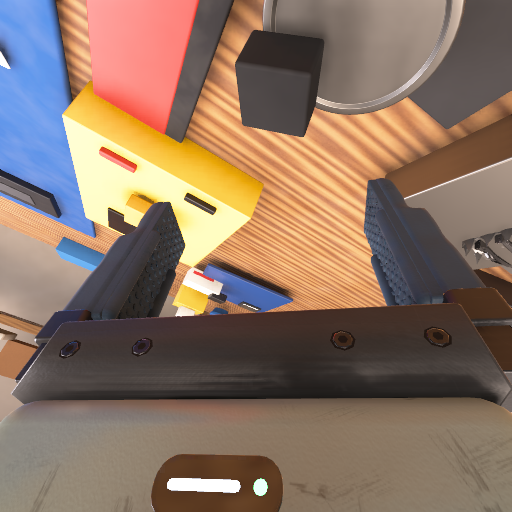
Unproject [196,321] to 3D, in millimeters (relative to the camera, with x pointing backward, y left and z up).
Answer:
(-70, 14, -15)

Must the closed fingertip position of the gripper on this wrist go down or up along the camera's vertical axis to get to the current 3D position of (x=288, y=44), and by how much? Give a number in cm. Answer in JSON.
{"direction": "up", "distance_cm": 8.8}

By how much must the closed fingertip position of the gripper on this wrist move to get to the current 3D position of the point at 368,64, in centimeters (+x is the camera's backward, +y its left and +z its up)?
(-0.9, -5.5, 8.3)

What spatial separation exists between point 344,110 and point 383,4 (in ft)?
0.185

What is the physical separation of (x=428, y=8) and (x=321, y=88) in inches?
2.43

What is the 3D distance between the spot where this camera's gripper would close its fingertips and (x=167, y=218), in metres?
0.049

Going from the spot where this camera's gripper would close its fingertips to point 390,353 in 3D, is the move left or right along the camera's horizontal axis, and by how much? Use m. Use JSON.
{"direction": "right", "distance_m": 0.019}

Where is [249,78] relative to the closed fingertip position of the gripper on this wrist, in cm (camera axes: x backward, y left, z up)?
(-0.3, 0.9, 7.1)

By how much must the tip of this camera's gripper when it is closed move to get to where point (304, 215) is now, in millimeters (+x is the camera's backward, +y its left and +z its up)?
(-265, -62, 36)

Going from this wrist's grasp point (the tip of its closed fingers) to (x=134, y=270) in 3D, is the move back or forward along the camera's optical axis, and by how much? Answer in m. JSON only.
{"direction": "back", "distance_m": 0.043}

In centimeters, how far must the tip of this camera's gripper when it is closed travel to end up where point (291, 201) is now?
25.4

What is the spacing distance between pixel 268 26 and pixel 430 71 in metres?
0.087

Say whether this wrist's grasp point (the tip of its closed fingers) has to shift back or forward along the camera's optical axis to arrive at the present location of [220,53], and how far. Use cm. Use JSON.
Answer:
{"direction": "forward", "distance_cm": 9.3}

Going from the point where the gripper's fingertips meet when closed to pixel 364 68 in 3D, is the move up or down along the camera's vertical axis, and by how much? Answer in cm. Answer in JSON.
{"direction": "up", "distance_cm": 8.2}

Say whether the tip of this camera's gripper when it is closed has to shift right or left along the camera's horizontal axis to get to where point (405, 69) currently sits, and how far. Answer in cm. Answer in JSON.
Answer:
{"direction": "right", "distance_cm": 7.3}

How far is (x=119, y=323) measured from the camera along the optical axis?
0.240ft

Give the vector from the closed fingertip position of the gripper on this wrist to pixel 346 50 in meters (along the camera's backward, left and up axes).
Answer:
(-0.006, -0.042, 0.088)

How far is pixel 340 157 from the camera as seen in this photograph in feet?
0.992

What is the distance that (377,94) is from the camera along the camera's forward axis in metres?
0.174

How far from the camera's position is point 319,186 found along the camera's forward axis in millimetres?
352
